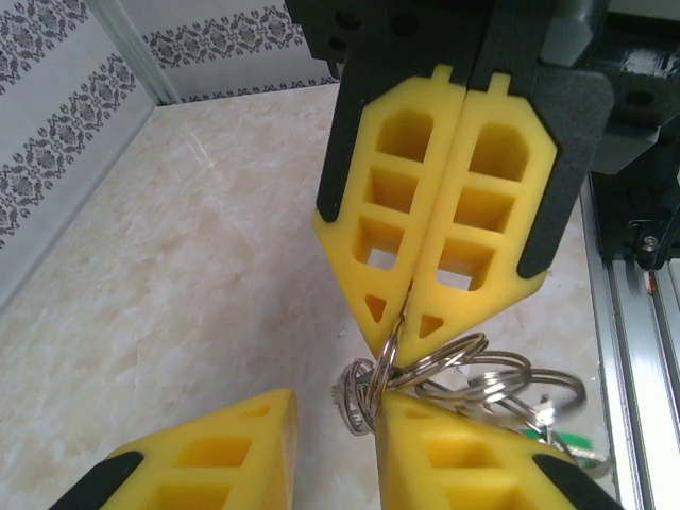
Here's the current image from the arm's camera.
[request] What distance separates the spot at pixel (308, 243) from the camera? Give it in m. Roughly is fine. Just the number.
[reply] 0.48
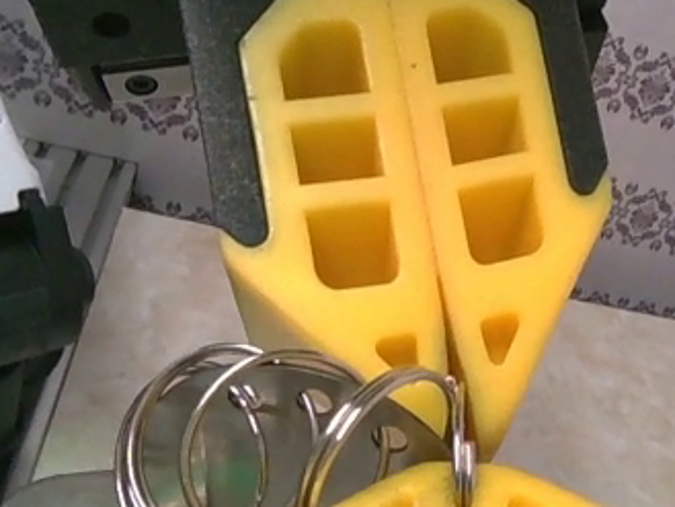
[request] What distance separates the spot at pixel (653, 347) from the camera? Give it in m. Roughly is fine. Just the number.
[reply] 0.73
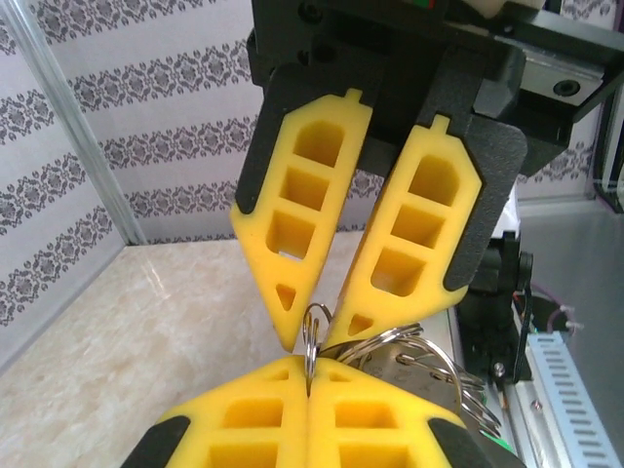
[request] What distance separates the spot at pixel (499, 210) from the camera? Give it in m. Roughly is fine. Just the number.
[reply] 0.09
